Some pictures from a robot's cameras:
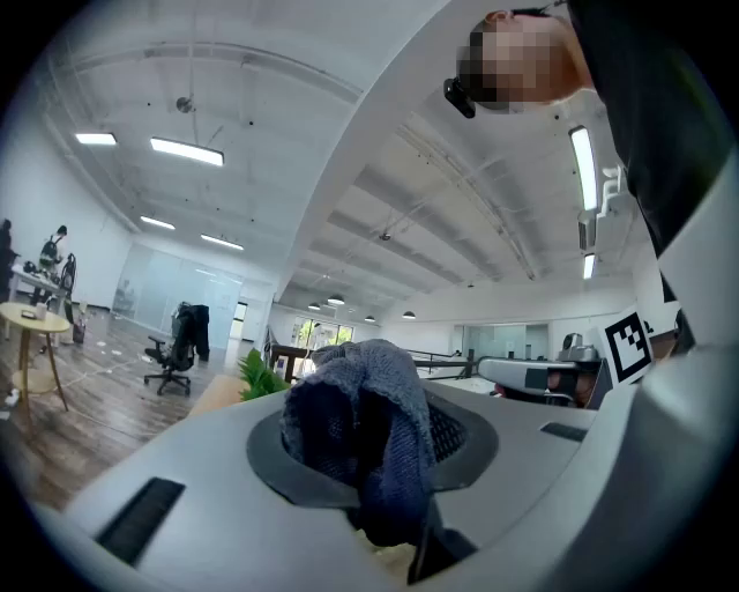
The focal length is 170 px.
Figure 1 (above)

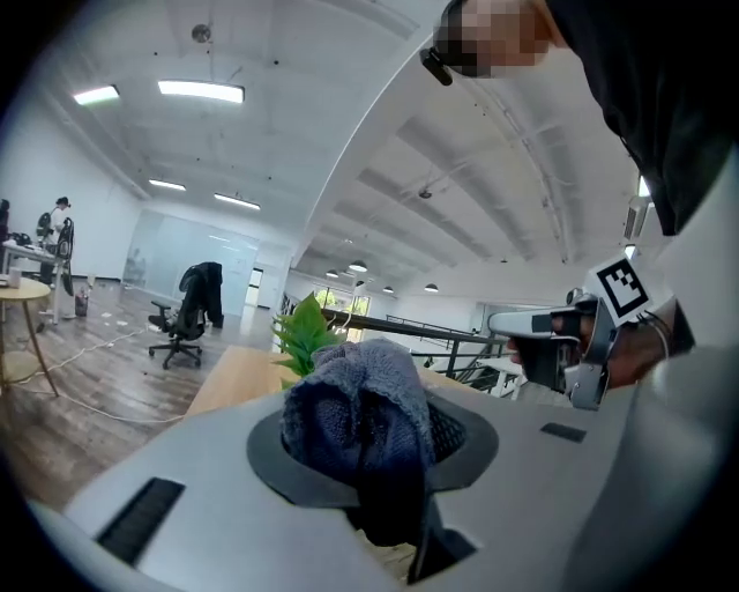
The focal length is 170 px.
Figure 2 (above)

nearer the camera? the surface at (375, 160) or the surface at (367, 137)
The surface at (367, 137)
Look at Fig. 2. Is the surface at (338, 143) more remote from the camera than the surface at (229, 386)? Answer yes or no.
Yes
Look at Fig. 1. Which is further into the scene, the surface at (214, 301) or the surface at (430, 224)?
The surface at (214, 301)
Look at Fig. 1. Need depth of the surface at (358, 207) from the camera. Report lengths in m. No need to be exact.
3.3 meters
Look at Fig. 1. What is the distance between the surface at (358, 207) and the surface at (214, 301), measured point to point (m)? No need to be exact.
4.8 meters
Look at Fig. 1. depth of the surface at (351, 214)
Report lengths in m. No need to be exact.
3.6 meters
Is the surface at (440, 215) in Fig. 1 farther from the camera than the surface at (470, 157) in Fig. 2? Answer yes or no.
Yes
